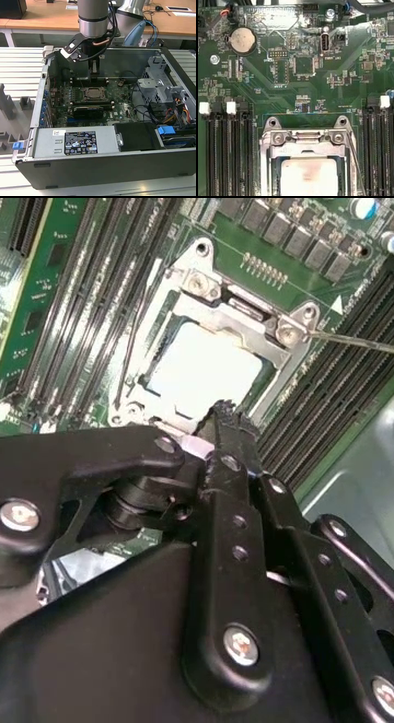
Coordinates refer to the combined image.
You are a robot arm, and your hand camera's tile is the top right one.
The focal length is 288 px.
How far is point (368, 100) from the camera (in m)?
0.215
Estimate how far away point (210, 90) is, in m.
0.232
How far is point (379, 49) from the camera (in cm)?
23.2
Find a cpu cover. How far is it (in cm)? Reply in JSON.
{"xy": [305, 139], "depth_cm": 22.3}
